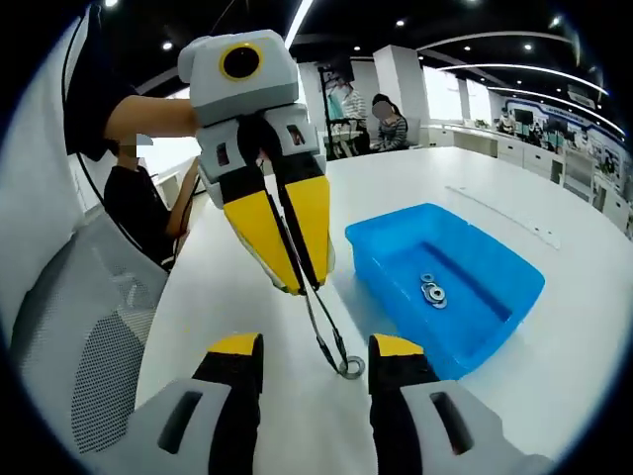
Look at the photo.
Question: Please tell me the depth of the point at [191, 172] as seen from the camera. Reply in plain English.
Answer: From the lens, the point at [191, 172] is about 62.2 centimetres away.

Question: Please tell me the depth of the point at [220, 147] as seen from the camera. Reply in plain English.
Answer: From the lens, the point at [220, 147] is about 10.9 centimetres away.

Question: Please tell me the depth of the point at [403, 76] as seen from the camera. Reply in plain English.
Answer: From the lens, the point at [403, 76] is about 285.9 centimetres away.

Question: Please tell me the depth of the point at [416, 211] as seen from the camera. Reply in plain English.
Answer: From the lens, the point at [416, 211] is about 22.0 centimetres away.

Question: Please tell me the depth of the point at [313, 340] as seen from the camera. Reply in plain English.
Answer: From the lens, the point at [313, 340] is about 15.9 centimetres away.

